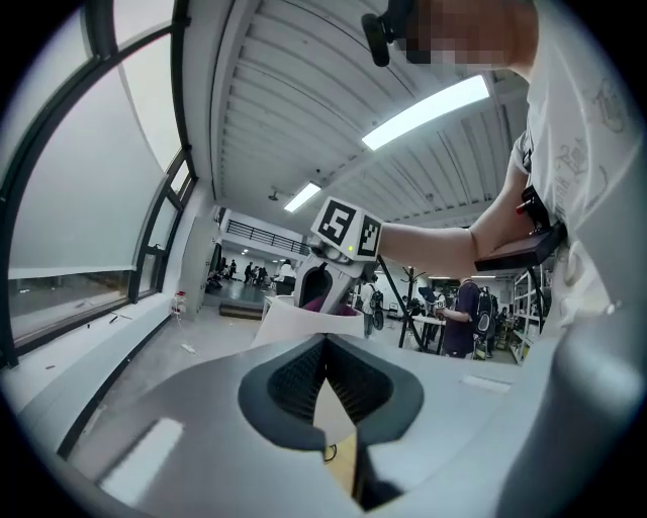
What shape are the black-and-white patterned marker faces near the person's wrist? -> The marker faces are square.
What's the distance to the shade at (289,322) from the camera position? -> From where the picture was taken, the shade at (289,322) is about 0.6 feet away.
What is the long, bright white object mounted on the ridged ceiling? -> It is a ceiling light.
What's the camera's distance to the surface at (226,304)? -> Measured from the camera, the surface at (226,304) is 10.9 feet away.
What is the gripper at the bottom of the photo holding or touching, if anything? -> A flat, pale tan object
